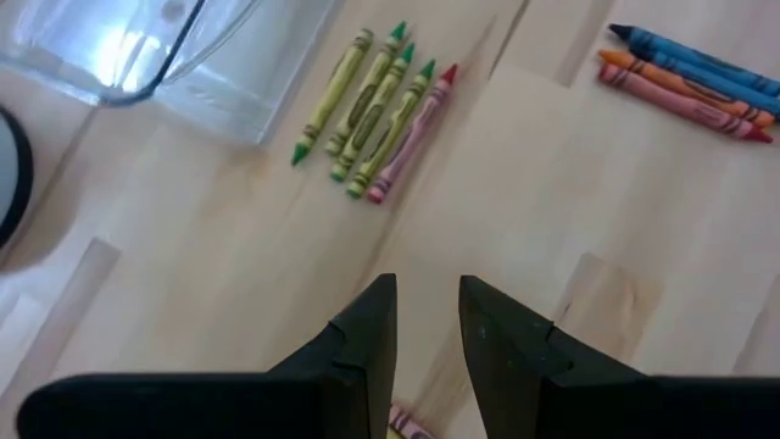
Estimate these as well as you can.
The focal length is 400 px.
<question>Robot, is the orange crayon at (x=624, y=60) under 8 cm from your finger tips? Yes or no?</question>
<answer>no</answer>
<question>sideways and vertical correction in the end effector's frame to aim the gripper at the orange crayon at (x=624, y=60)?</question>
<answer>right 11.6 cm and up 6.6 cm</answer>
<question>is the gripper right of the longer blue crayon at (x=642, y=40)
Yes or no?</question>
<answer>no</answer>
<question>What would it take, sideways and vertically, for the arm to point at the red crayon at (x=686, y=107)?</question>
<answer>right 14.6 cm and up 4.2 cm</answer>
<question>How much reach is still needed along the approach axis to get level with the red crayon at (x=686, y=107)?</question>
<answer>12.0 cm</answer>
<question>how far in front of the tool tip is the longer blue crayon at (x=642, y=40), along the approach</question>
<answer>14.0 cm</answer>
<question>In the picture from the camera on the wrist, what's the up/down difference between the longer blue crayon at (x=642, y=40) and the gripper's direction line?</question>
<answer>up 7.6 cm</answer>
